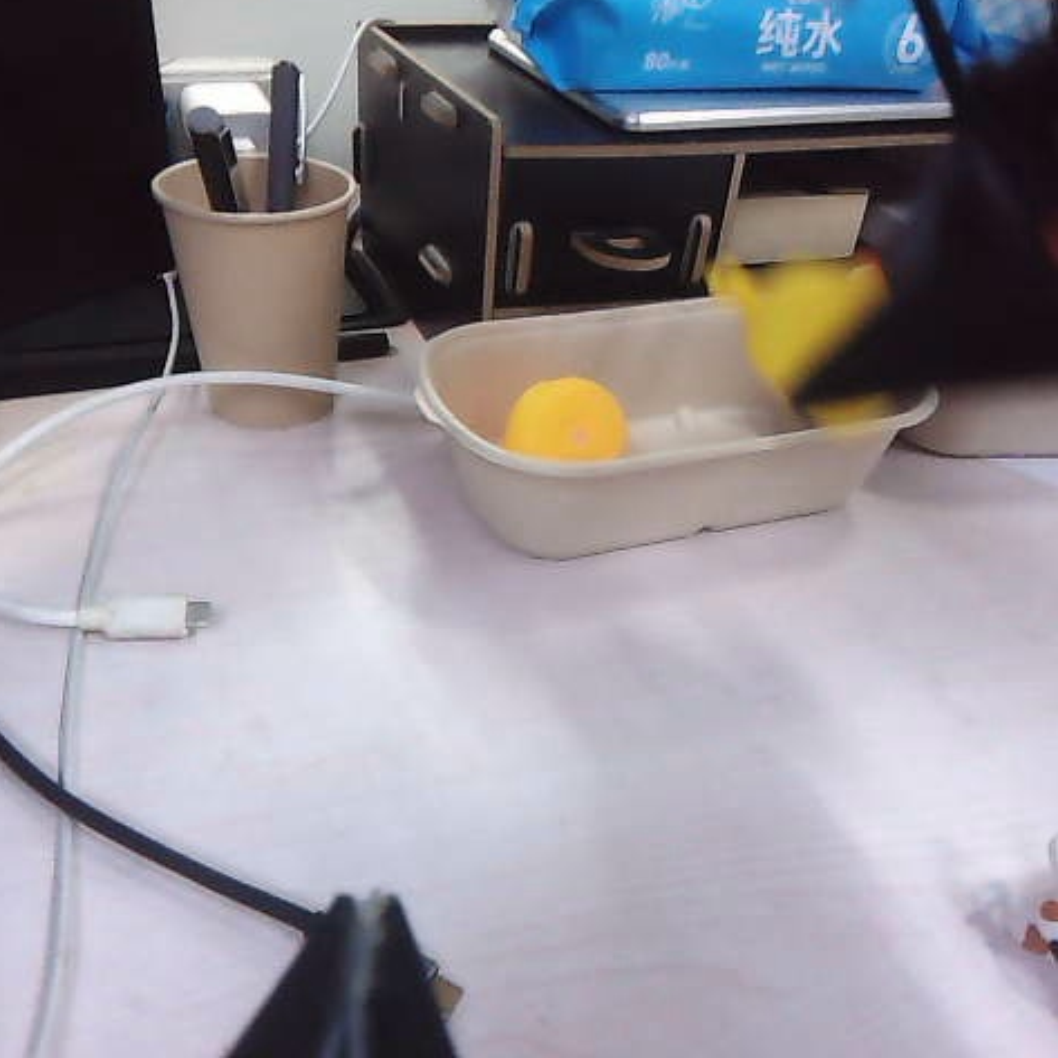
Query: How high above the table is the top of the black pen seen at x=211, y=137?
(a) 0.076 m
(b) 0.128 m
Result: b
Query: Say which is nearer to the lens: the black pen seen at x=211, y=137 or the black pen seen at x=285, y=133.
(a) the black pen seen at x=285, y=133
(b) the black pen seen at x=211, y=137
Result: b
